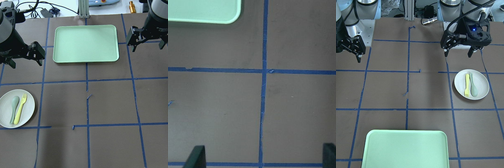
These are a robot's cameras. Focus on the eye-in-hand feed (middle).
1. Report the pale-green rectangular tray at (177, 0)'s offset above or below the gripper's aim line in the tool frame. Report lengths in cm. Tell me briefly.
Around 20.9 centimetres up, I think.
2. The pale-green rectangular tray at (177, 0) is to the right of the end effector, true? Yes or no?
No
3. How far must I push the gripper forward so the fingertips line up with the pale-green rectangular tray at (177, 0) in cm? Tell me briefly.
Estimated 30.3 centimetres.
